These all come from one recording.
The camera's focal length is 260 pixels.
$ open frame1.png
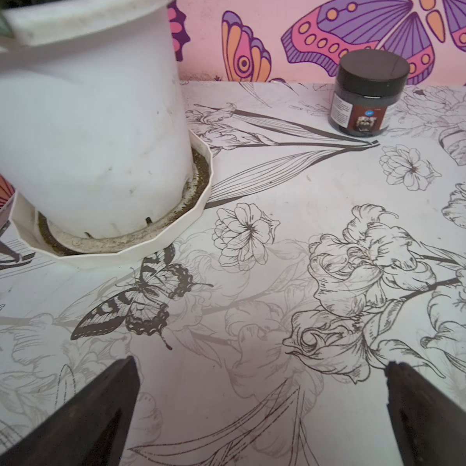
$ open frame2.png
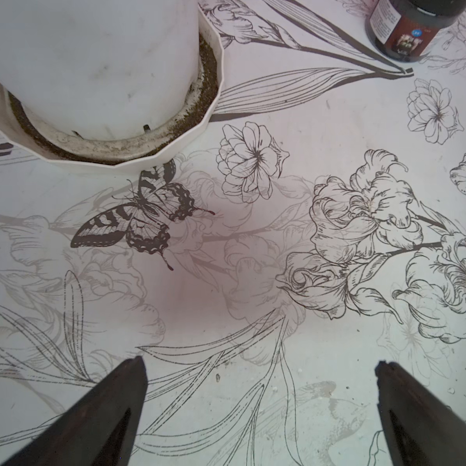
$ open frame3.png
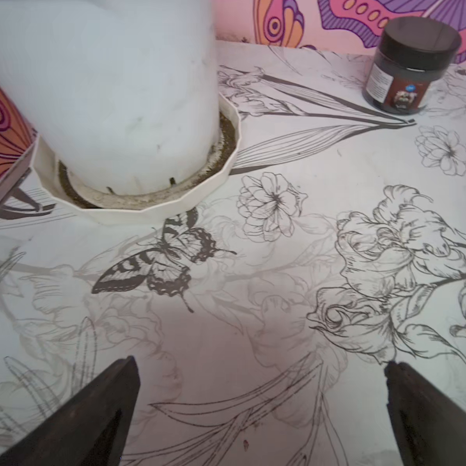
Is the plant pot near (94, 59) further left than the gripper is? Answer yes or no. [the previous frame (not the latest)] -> Yes
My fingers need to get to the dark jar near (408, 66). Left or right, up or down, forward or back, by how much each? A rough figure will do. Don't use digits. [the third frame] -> Right by thirteen centimetres, then up by ten centimetres, then forward by twenty-one centimetres
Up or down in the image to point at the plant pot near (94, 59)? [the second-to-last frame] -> Up
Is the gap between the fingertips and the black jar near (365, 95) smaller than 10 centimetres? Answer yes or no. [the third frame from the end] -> No
